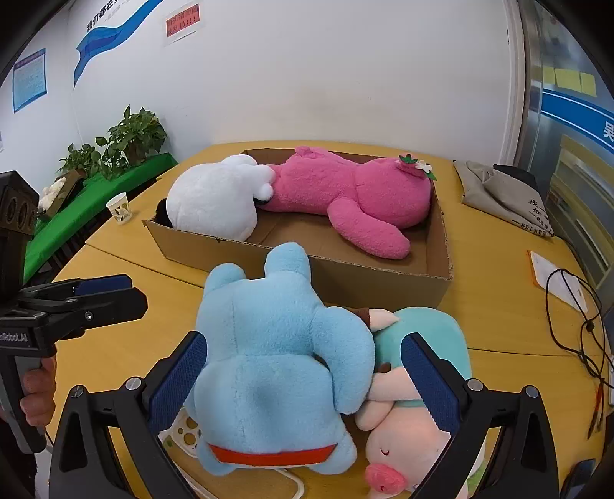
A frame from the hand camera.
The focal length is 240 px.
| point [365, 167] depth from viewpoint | 35 centimeters |
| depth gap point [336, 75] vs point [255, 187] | 28 centimeters |
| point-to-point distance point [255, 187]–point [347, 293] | 22 centimeters |
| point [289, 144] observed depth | 83 centimeters |
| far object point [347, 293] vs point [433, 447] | point [347, 293] |
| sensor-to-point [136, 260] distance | 38 centimeters |
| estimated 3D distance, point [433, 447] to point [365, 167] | 37 centimeters |
